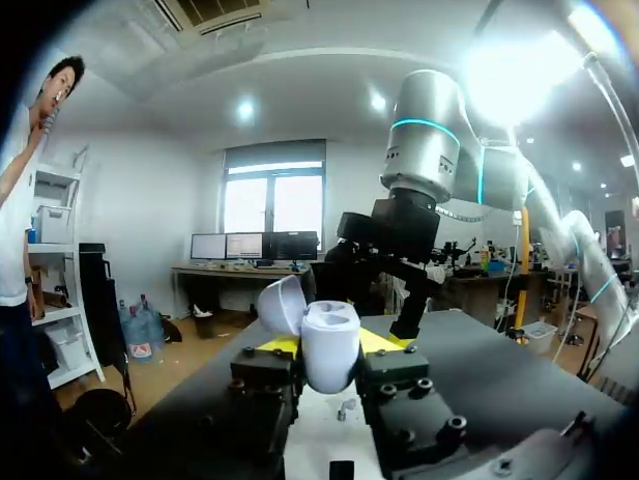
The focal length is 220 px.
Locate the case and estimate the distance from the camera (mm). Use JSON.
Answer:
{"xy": [328, 344], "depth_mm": 83}

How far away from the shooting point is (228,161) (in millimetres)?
3161

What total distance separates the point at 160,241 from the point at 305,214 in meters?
2.02

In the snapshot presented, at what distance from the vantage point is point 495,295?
118.6 cm

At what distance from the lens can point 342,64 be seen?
1.59 meters

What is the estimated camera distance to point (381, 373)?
0.219 ft

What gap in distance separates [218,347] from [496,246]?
11.013 feet

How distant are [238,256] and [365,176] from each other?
2.01 m

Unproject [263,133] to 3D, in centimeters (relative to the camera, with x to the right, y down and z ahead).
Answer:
(-79.4, -149.9, 273.8)

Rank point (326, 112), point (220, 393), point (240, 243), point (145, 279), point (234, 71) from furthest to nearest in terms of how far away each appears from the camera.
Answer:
point (240, 243), point (326, 112), point (145, 279), point (234, 71), point (220, 393)

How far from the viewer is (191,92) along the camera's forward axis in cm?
170.3

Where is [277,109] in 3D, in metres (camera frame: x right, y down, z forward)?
(-0.527, -1.582, 2.271)

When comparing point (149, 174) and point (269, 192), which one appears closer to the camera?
point (149, 174)

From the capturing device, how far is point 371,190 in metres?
2.90

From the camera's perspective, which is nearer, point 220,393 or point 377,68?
point 220,393

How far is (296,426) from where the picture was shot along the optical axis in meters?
0.19

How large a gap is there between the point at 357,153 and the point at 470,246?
199.3cm

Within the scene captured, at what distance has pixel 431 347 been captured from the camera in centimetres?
39.3
